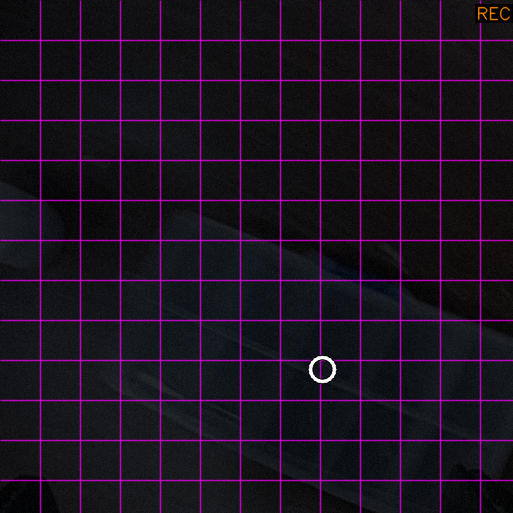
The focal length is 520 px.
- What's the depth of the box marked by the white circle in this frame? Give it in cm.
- 17.3 cm, roughly.
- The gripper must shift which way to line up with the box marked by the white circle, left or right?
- Easy: right.
